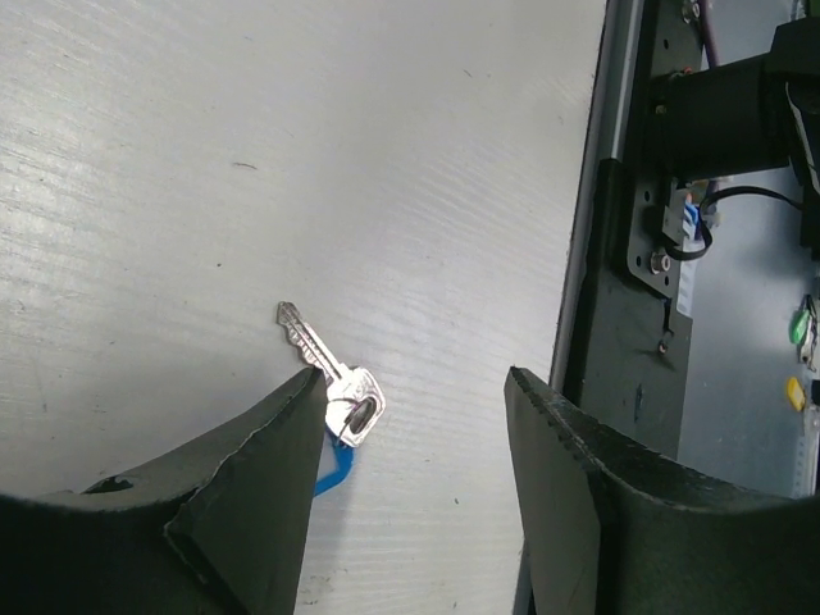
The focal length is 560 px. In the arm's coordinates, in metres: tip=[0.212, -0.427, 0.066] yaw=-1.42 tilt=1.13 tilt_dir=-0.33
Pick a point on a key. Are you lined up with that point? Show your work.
Key: at (355, 396)
Going straight down, the gripper lands at: (334, 375)
Offset right in the image ~ 0.009 m
Offset up in the image ~ -0.007 m
Image right, in the arm's axes = (cos(yaw), sin(yaw)) = (cos(-1.42), sin(-1.42)) = (0.150, -0.989)
Image up, in the arm's axes = (-sin(yaw), cos(yaw)) = (0.989, 0.150)
Move = offset right * image right + offset up * image up = 0.009 * (0.150, -0.989) + (-0.007) * (0.989, 0.150) = (-0.006, -0.010) m
New position = tip + move = (0.212, -0.427) + (-0.006, -0.010) = (0.206, -0.437) m
Length of the move = sqrt((-0.006)**2 + (-0.010)**2) = 0.012 m
Lined up (within 0.02 m)? 0.012 < 0.02, so yes
